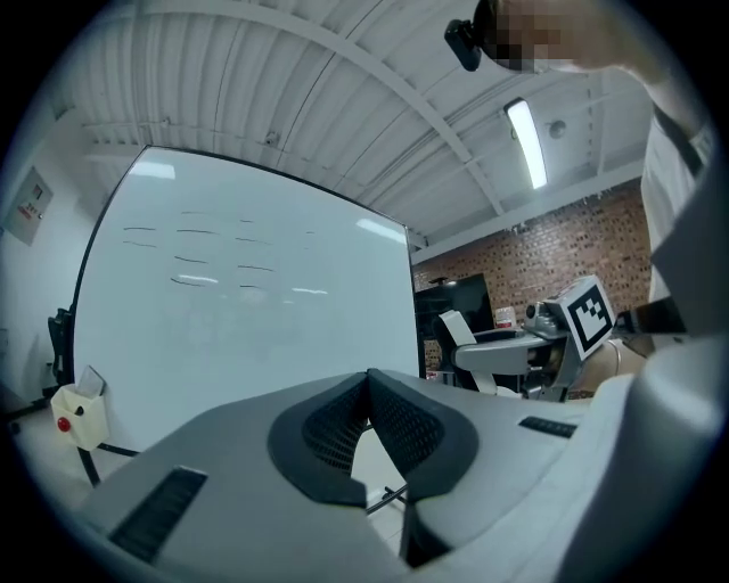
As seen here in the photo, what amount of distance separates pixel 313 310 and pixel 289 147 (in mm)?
1730

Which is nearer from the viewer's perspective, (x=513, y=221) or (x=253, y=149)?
(x=253, y=149)

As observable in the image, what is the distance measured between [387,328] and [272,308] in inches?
16.24

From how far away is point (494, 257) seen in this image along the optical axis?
6.644 feet

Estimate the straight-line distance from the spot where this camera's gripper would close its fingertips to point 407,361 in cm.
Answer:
63.6

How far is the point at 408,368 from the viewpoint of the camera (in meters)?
0.67

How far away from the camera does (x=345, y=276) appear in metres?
0.58

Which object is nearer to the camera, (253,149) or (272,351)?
(272,351)

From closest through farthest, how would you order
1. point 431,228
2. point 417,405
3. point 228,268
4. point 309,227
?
point 417,405 → point 228,268 → point 309,227 → point 431,228

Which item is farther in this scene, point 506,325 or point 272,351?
point 506,325

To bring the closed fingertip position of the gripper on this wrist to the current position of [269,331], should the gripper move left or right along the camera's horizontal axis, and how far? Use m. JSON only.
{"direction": "left", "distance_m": 0.256}

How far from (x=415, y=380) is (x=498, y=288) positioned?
256.6 cm

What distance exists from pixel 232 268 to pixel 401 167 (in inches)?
76.48

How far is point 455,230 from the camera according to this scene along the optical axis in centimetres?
249.3

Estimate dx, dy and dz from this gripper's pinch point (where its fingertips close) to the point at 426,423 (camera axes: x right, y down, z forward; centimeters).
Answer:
(1.8, 0.2, -5.0)

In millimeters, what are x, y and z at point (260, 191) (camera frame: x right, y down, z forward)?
(-336, -319, 454)

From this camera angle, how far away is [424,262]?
115.33 inches

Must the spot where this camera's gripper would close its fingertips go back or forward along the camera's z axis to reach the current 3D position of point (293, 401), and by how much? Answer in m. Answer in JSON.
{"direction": "back", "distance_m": 0.042}

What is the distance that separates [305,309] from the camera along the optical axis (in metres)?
0.48

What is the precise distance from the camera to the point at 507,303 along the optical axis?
186.0 centimetres

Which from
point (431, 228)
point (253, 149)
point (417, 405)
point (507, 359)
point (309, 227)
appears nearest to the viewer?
point (417, 405)

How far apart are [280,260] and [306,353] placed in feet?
0.91

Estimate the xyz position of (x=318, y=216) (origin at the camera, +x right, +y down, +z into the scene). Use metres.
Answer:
(-0.167, -0.263, 0.567)

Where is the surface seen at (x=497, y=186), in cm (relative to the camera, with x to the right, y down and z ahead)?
(155.8, -125.0, 155.3)

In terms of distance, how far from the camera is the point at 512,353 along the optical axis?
0.421ft

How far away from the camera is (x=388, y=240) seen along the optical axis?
766 mm

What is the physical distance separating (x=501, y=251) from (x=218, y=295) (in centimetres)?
279.1
